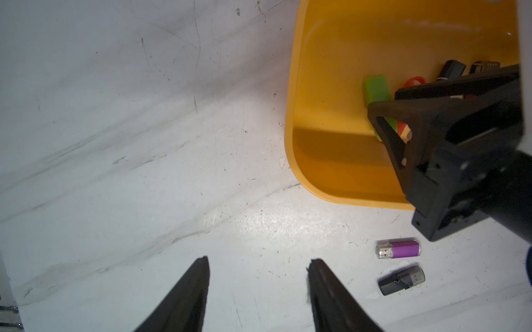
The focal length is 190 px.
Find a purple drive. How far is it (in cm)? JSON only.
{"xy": [401, 248], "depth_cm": 22.1}
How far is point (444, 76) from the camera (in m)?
0.177
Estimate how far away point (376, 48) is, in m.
0.178
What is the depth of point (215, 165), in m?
0.208
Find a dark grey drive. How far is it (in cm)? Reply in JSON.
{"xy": [401, 280], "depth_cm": 22.9}
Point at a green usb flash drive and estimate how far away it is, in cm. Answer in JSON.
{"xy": [375, 88], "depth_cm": 17.7}
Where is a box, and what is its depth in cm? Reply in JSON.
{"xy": [291, 129], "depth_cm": 13.4}
